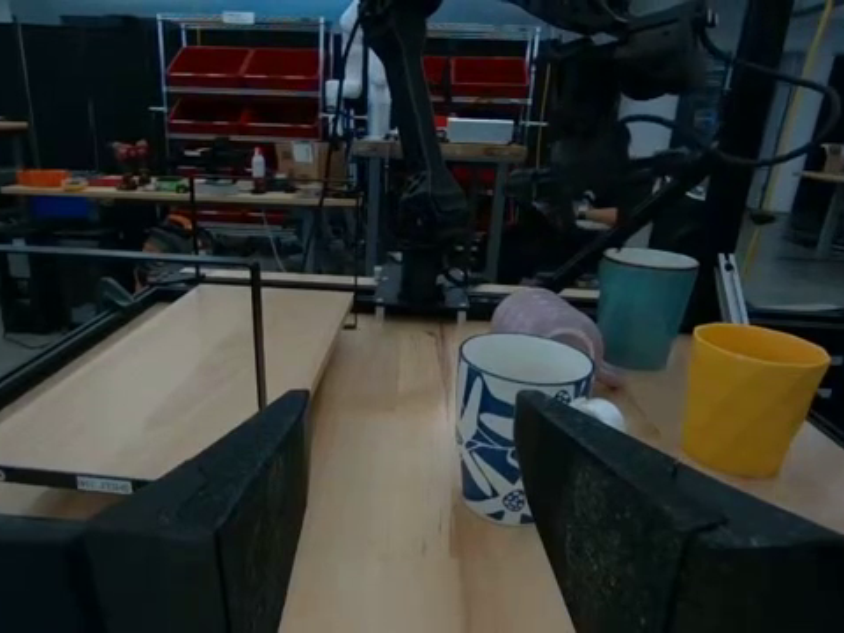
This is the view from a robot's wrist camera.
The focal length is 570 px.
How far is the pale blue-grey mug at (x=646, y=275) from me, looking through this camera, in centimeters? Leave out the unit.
58.8
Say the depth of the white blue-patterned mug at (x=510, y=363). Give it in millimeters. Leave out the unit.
360
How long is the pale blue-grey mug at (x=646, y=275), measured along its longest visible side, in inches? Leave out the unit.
5.4
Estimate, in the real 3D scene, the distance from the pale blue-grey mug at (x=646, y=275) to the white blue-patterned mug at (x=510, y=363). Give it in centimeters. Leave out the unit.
31.1
